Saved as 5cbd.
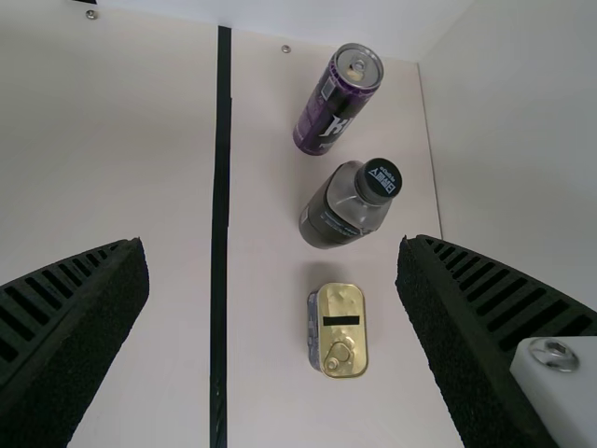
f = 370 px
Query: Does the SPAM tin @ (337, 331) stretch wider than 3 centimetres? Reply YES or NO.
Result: YES
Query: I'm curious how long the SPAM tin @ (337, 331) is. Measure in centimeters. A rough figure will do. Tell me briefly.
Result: That's around 10 centimetres.
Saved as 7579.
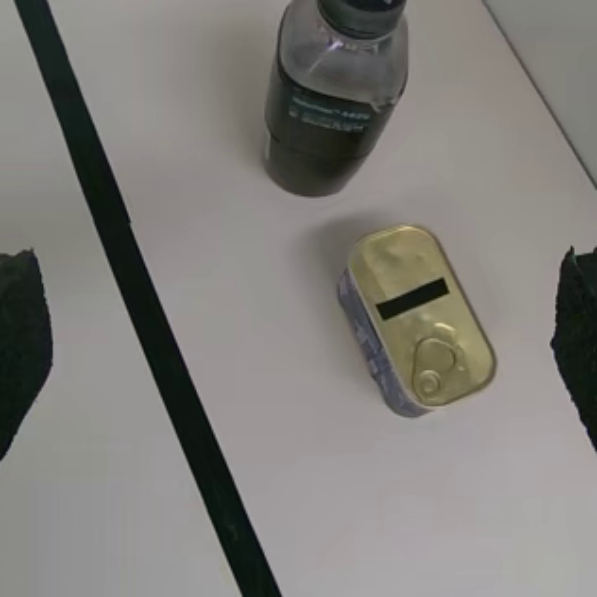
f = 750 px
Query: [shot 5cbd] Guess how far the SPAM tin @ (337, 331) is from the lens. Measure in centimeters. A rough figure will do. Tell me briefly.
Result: About 40 centimetres.
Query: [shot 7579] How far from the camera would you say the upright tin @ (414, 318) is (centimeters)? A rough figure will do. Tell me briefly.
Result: Somewhere near 40 centimetres.
